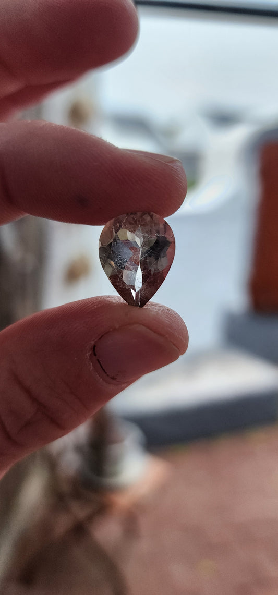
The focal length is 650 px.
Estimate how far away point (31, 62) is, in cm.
13.4
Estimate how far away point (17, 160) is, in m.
0.119
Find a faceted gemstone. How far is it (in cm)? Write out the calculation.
Location: (137, 255)
Opposite edges: (134, 305), (139, 212)
Span in pixels = sqrt((139 - 134)^2 + (305 - 212)^2) = 93 px
Real span ≈ 1.8 cm
Distance = focal length * real span / span in pixels = 650 * 1.8 / 93 = 12.6 cm
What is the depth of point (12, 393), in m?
0.122
